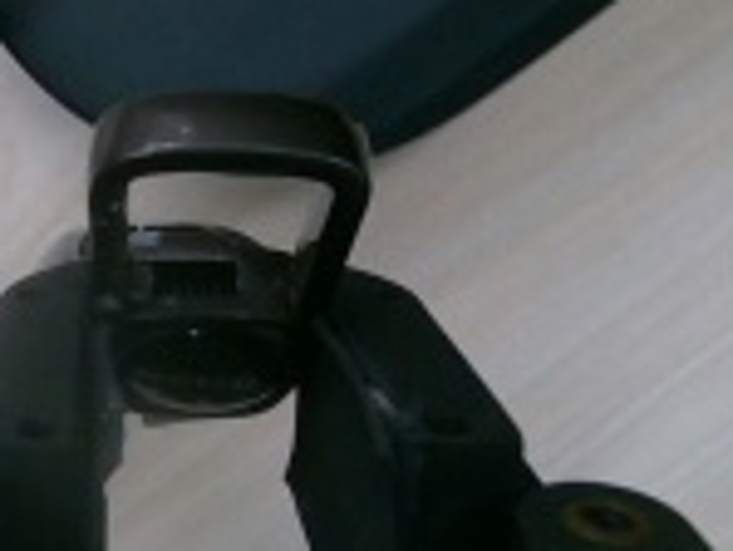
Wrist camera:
As far as I can tell, the spot at pixel (386, 125) is 27.7 cm from the camera.
Measured from the camera, the spot at pixel (22, 548) is 7.4 cm away.
The range from the camera to the spot at pixel (233, 391) is 11.0 cm.
The photo places the spot at pixel (489, 548) at a depth of 8.2 cm.
